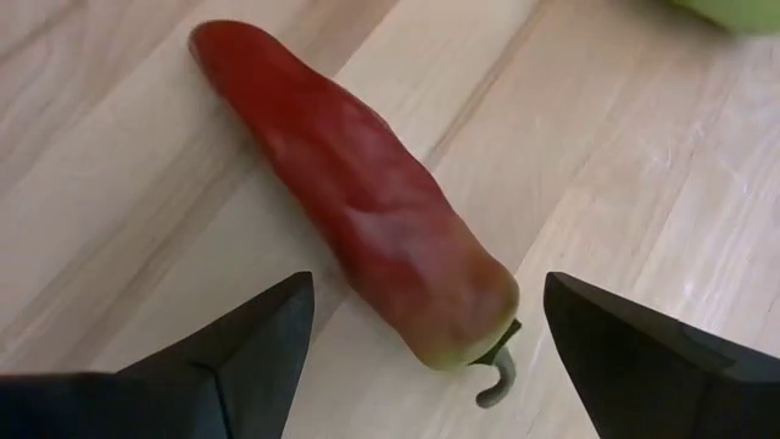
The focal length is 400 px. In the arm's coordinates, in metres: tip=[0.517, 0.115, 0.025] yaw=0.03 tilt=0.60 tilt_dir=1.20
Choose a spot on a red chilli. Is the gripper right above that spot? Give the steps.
Red chilli: pixel (365, 209)
Spot straight below the gripper: (431, 289)
Gap right in the picture: about -0.020 m
Gap up in the picture: about 0.020 m
Picture right, in the arm's axes = (cos(yaw), sin(yaw)) = (cos(0.03), sin(0.03)) = (1.000, 0.030)
Picture up, in the arm's axes = (-sin(yaw), cos(yaw)) = (-0.030, 1.000)
Move = gap right * picture right + gap up * picture up = -0.020 * (1.000, 0.030) + 0.020 * (-0.030, 1.000) = (-0.021, 0.019) m
Target = tip + move = (0.517, 0.115) + (-0.021, 0.019) = (0.496, 0.134) m
Distance to move = sqrt((-0.021)^2 + 0.019^2) = 0.028 m
Lined up (within 0.02 m)? 0.028 >= 0.02, so no
